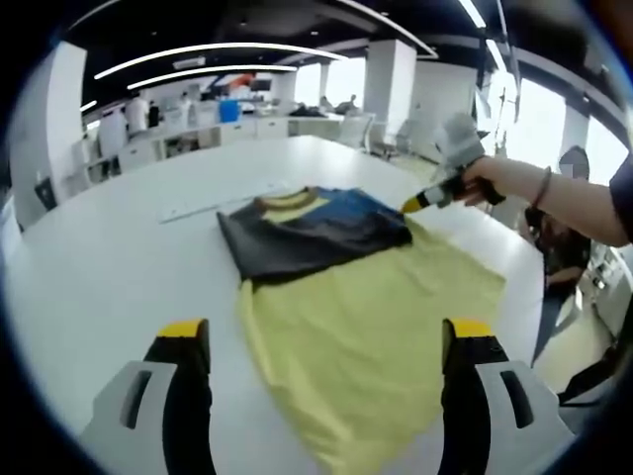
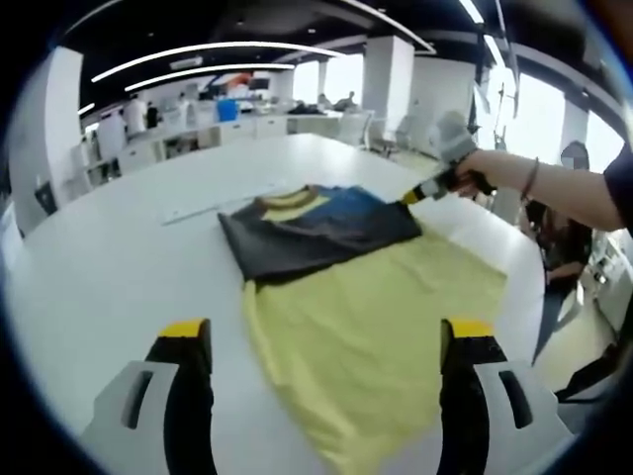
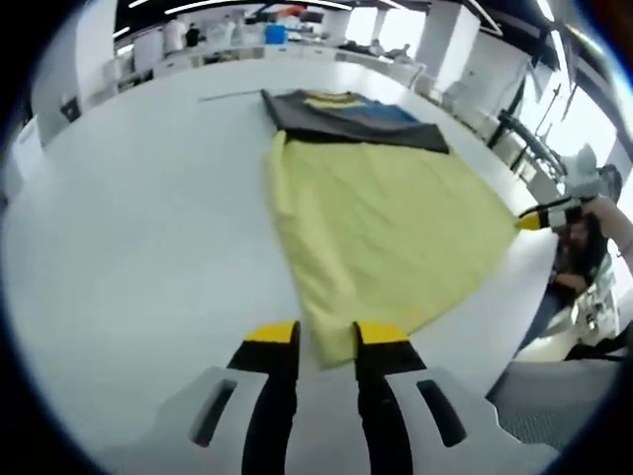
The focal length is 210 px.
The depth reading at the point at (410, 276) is 152 mm.
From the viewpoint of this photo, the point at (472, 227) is 204 mm away.
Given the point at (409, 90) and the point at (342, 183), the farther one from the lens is the point at (409, 90).
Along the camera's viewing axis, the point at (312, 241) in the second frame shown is 304 mm out.
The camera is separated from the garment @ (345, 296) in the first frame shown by 234 mm.
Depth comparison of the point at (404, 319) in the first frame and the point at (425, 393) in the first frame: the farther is the point at (404, 319) in the first frame.
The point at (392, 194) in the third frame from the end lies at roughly 492 mm from the camera.
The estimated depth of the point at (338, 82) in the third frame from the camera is 472 mm.
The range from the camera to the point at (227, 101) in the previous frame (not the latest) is 1759 mm.
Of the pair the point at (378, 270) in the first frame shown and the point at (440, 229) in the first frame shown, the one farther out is the point at (440, 229) in the first frame shown.
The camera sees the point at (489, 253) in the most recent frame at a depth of 186 mm.
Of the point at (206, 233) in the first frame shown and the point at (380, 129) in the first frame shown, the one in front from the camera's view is the point at (206, 233) in the first frame shown.
